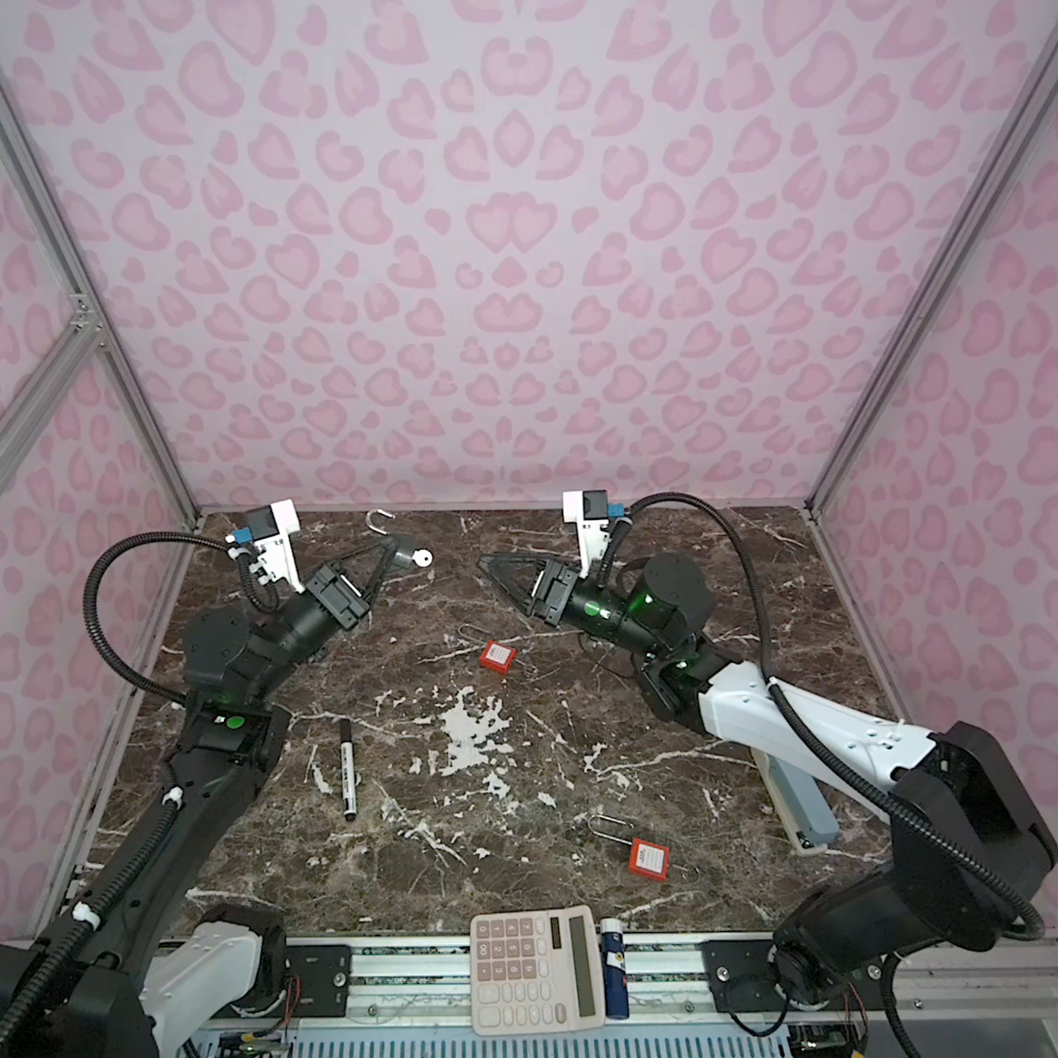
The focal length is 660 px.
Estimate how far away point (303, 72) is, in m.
0.764
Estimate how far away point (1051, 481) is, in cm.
78.4
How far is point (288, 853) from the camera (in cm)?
84.5
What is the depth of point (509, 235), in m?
0.903
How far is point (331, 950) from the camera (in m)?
0.765
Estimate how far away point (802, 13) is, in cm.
73.1
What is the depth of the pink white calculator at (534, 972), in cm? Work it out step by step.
Physical size ≈ 14.7 cm
Endpoints: (468, 977), (600, 966)
Size in the image = √((600 - 468)² + (977 - 966)²) = 132 px
Distance = focal length × physical size / size in the image = 660 × 14.7 / 132 = 73.5 cm
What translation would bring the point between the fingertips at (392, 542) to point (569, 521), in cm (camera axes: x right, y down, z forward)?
18.3, -2.2, 0.5
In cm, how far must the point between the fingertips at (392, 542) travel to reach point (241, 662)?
20.2
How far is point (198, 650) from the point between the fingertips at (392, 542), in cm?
21.9
